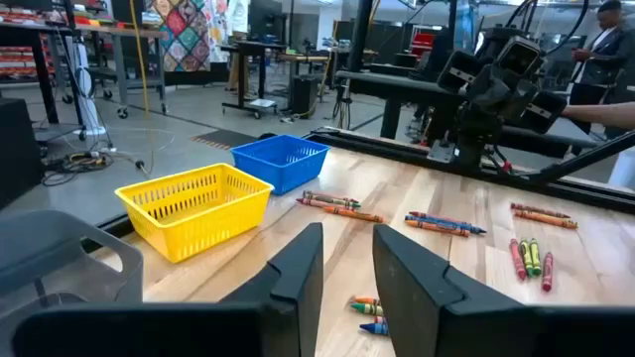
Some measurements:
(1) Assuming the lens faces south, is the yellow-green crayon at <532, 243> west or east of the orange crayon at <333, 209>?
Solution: West
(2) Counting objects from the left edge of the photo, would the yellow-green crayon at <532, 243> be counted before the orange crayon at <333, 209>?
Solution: No
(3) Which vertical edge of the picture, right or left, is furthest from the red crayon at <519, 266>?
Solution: Left
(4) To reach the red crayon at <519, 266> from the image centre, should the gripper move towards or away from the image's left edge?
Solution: Away from
